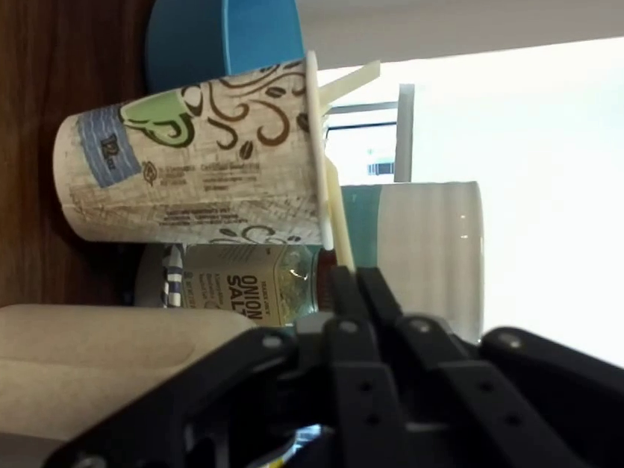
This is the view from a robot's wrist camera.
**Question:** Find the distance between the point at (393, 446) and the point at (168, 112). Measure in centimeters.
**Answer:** 16.1 cm

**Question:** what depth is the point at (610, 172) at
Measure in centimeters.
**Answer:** 129.4 cm

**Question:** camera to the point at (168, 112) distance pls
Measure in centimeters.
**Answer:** 20.6 cm

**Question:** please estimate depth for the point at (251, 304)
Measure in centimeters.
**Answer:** 33.6 cm

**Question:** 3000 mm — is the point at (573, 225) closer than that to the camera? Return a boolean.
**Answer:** True

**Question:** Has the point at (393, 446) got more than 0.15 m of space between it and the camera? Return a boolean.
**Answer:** False

